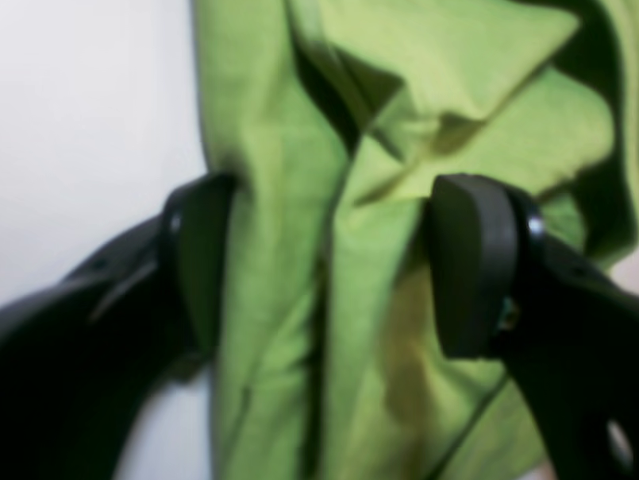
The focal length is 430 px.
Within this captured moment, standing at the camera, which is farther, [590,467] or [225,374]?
[225,374]

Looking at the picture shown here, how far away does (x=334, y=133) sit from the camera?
0.112 metres

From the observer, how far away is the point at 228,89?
100mm

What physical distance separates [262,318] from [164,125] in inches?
2.07

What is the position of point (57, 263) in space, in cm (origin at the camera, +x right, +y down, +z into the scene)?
(-5.6, 0.5, 9.4)

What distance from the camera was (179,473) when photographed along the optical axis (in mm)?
107

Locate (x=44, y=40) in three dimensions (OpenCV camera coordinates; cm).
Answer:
(-5.9, -4.3, 9.4)

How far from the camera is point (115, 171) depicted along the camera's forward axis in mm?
100

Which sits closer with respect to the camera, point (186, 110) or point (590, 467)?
point (590, 467)

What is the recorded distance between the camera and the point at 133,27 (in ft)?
0.340

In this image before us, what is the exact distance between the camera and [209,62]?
0.333ft

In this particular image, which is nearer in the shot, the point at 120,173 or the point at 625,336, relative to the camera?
the point at 625,336

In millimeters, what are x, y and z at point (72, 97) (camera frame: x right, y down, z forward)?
(-54, -31, 96)

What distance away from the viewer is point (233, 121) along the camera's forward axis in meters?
0.099

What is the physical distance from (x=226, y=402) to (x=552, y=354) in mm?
68

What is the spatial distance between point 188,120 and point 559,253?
0.086 metres

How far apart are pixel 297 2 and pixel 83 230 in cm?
7.2

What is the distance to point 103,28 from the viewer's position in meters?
0.100

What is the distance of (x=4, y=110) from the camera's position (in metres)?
0.090

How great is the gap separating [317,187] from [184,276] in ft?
0.139
